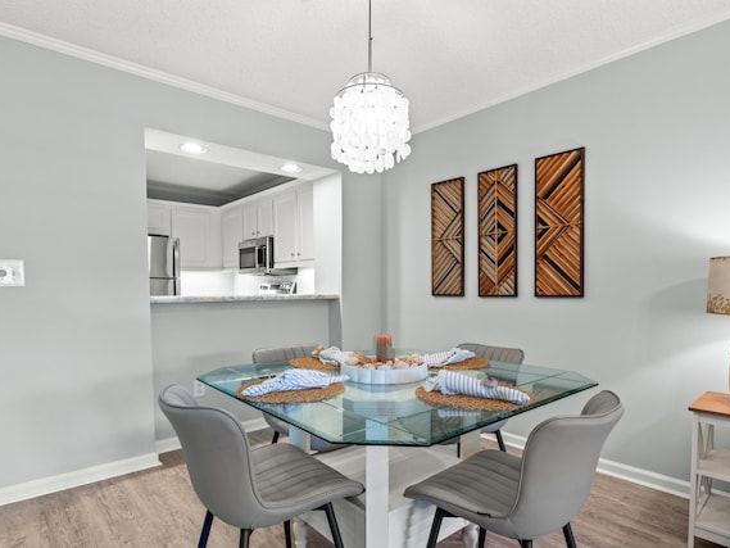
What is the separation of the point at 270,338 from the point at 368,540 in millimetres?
2199

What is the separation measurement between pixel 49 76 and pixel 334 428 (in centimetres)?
245

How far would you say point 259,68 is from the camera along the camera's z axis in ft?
8.54

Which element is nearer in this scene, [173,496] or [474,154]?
[173,496]

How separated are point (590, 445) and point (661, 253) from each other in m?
1.58

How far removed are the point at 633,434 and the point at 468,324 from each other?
3.95 ft

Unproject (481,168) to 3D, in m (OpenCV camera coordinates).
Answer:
(0.85, -0.77, 3.13)

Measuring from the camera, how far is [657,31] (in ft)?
7.38

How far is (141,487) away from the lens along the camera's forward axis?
7.70ft

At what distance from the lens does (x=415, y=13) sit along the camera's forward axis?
2067 mm

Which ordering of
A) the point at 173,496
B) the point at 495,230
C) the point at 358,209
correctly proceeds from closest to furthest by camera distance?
1. the point at 173,496
2. the point at 495,230
3. the point at 358,209

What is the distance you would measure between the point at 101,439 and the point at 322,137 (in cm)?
255

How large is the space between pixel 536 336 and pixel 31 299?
2.95m

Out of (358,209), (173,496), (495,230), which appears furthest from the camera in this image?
(358,209)

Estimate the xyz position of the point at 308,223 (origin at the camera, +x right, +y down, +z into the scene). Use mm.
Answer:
(-548, -488, 4191)

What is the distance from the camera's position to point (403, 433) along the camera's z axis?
1.17 m

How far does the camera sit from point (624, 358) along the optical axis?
8.05 ft

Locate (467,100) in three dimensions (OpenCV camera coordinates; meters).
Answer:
(0.73, -1.23, 3.07)

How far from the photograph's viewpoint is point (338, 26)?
2177 millimetres

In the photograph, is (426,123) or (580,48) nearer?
(580,48)

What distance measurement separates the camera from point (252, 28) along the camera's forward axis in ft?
7.21

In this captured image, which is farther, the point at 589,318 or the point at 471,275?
the point at 471,275

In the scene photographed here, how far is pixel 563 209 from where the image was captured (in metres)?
2.67
